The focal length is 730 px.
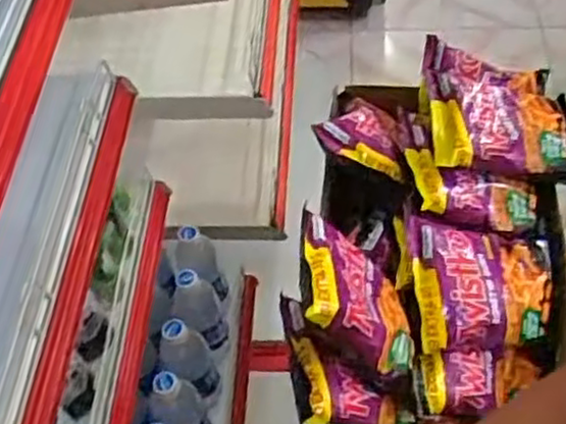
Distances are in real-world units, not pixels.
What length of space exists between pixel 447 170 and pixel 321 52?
56.04 inches

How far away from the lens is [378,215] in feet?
2.788

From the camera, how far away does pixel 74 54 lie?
3.674 ft

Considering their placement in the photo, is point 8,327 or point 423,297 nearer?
point 8,327

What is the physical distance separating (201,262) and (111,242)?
0.707ft

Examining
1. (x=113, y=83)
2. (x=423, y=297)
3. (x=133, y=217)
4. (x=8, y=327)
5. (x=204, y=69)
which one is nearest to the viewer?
(x=8, y=327)

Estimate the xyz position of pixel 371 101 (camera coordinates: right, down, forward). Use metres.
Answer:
(0.123, -0.153, 1.010)

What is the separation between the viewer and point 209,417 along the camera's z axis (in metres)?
1.028

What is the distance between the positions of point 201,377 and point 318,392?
36.7cm

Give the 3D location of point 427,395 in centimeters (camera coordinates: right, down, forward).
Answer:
(15.2, 19.3, 76.3)

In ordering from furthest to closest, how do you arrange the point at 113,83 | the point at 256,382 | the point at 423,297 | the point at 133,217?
the point at 256,382
the point at 133,217
the point at 113,83
the point at 423,297

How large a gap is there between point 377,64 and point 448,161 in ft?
4.945

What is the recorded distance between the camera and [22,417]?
662 millimetres

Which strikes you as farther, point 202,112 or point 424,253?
point 202,112

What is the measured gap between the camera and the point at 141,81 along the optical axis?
115.2cm

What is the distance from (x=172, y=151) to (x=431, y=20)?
1.456 meters

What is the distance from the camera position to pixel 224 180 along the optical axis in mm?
1404

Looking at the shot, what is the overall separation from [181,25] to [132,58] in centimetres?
10.6

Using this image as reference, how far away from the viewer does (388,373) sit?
73.6cm

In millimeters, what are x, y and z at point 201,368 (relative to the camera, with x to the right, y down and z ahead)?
(-115, 221, 1037)

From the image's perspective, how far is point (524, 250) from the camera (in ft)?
2.768

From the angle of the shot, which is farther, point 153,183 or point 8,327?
point 153,183

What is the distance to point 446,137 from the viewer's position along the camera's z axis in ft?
2.844
